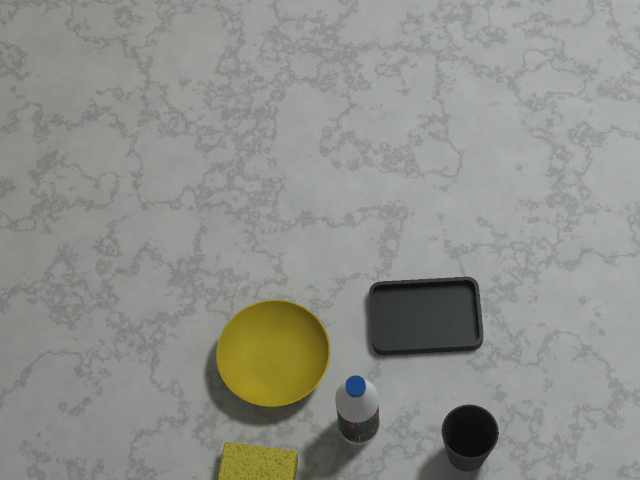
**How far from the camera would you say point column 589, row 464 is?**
Depth: 2.02 meters.

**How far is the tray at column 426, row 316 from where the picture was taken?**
2.14 meters or so.

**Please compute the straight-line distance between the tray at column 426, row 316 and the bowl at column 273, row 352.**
I'd say 0.26 meters.

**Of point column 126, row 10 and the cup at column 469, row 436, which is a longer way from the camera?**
Probably point column 126, row 10.

